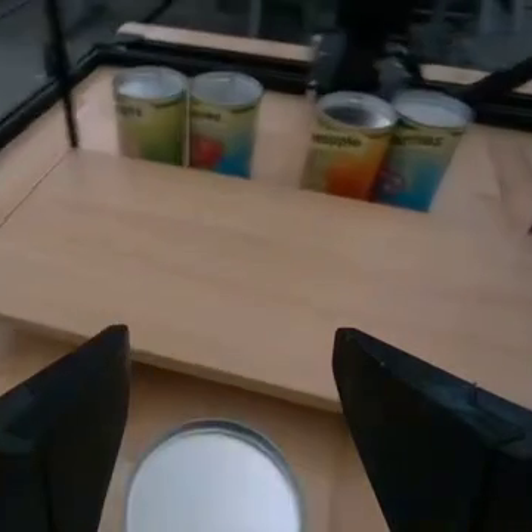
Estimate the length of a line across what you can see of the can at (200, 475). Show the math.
Real span ≈ 6.0 cm
Edges: (130, 475), (291, 475)
Span in the image = 291 - 130 = 161 px
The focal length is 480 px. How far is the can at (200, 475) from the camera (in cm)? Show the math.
Distance from the camera = focal length * real span / span in the image = 480 * 6.0 / 161 = 17.9 cm
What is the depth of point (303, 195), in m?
0.402
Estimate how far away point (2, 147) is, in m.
0.523
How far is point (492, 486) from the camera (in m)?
0.060
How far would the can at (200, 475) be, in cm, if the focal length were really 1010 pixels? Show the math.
Distance from the camera = focal length * real span / span in the image = 1010 * 6.0 / 161 = 37.6 cm
